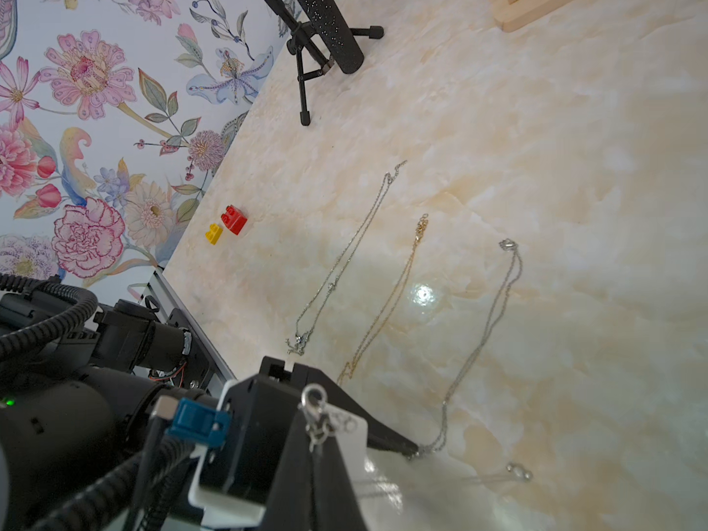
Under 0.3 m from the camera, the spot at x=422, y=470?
yes

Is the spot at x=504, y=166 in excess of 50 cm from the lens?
no

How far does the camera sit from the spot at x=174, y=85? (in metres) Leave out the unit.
0.653

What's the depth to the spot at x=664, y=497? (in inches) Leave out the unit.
7.4

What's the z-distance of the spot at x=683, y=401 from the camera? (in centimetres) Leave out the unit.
19.4

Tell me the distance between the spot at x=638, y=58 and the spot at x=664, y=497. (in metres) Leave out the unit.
0.265

